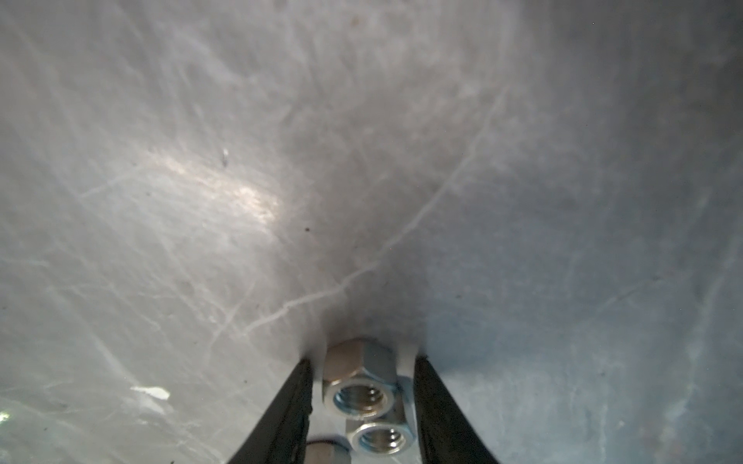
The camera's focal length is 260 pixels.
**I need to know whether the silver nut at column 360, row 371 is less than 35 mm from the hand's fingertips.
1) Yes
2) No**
1

